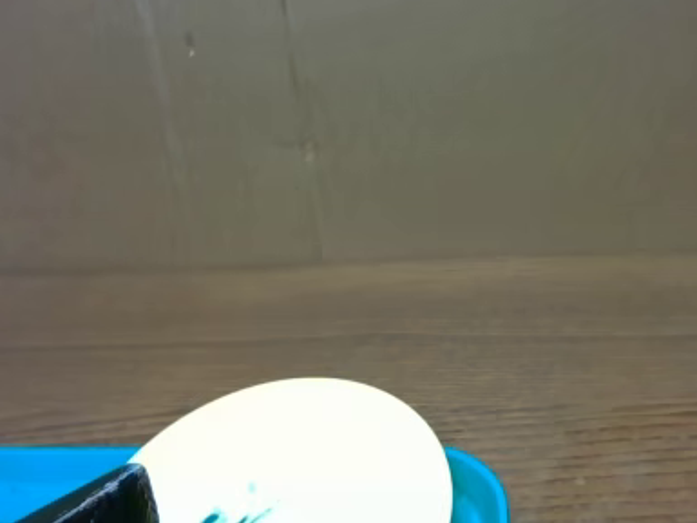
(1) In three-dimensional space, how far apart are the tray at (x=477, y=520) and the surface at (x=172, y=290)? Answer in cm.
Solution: Approx. 44.0 cm
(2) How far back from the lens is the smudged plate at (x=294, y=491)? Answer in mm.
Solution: Approx. 328 mm
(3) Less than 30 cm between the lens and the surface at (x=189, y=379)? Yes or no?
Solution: No
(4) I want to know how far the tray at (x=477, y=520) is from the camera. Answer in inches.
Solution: Approx. 11.7 in
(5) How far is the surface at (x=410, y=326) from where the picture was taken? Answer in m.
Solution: Approx. 0.507 m
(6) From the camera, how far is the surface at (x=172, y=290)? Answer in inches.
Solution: Approx. 25.4 in
